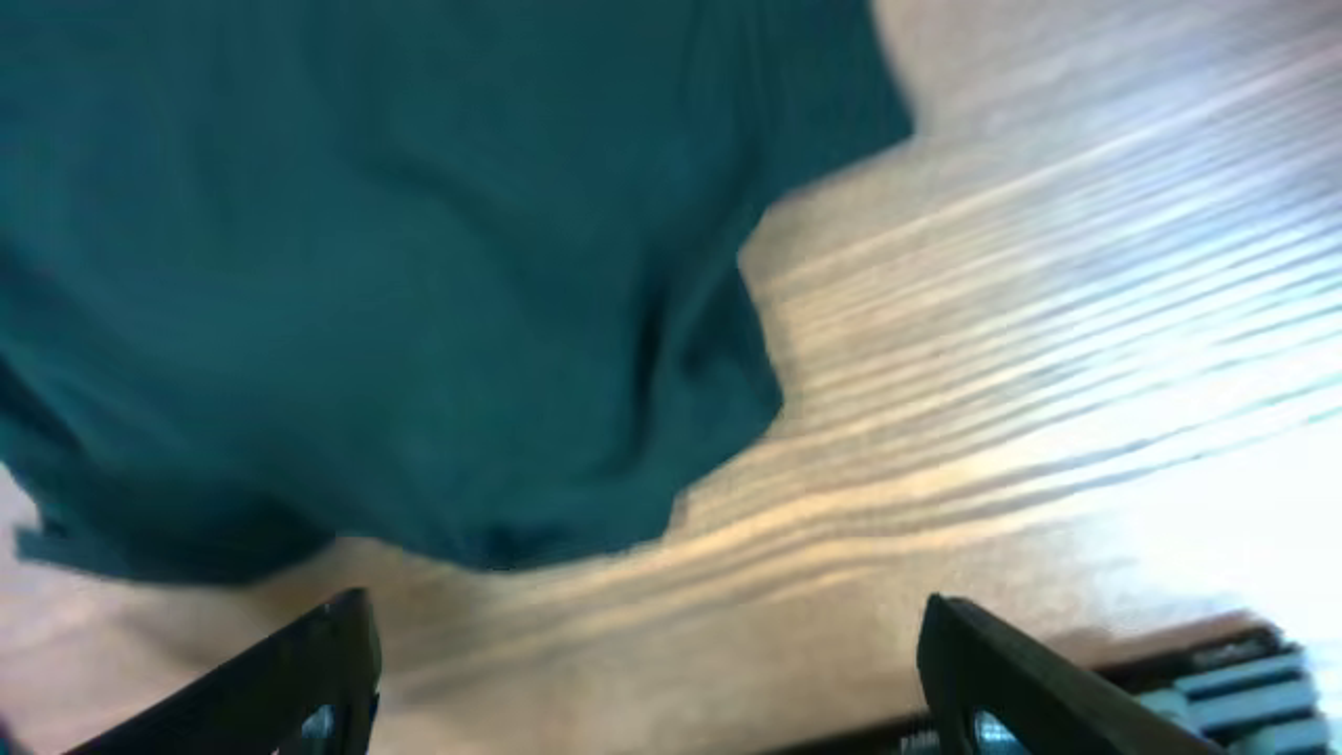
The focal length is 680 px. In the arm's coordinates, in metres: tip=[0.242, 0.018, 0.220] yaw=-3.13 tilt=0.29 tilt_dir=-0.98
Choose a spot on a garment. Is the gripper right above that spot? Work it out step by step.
Garment: pixel (380, 217)
Where the gripper would land: (745, 359)
Error right in the picture ~ -0.174 m
Error up in the picture ~ 0.065 m
Picture right, in the arm's axes = (cos(yaw), sin(yaw)) = (cos(-3.13), sin(-3.13)) = (-1.000, -0.012)
Picture up, in the arm's axes = (-sin(yaw), cos(yaw)) = (0.012, -1.000)
Move = error right * picture right + error up * picture up = -0.174 * (-1.000, -0.012) + 0.065 * (0.012, -1.000) = (0.175, -0.063) m
Goal = tip + move = (0.242, 0.018) + (0.175, -0.063) = (0.417, -0.045) m
Distance to move = sqrt(0.175**2 + (-0.063)**2) = 0.186 m
Lined up (within 0.02 m)? 0.186 >= 0.02, so no
